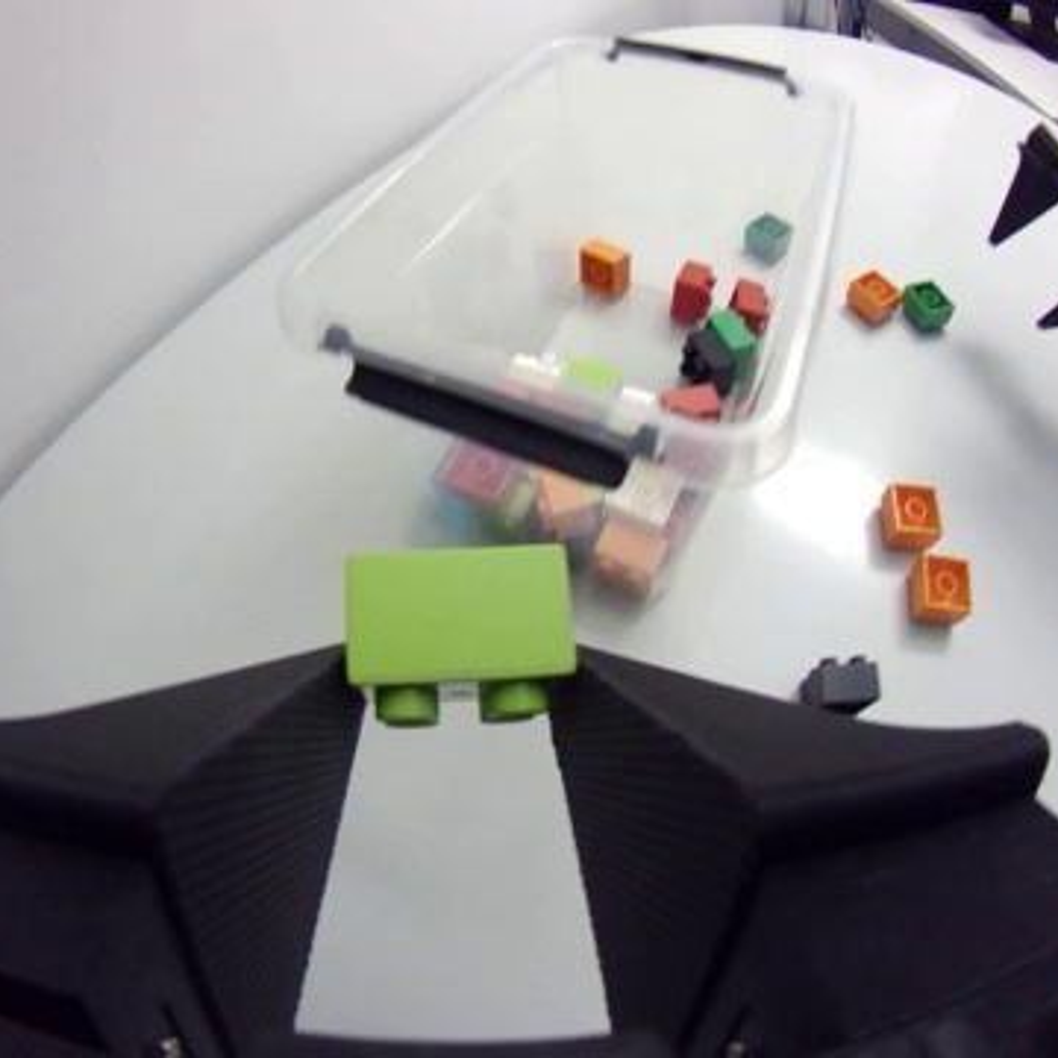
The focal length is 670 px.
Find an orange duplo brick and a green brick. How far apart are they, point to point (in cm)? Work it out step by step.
Orange duplo brick: pixel (909, 504), depth: about 31.1 cm
Green brick: pixel (459, 615), depth: about 10.1 cm
Offset across the image: about 25.4 cm
Depth offset = 31.1 - 10.1 = 21.0 cm
Total distance = sqrt(offset across the image^2 + depth offset^2) = sqrt(25.4^2 + 21.0^2) = 33.0 cm
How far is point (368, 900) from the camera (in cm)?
27.0
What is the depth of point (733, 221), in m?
0.39
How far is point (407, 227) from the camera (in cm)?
28.4
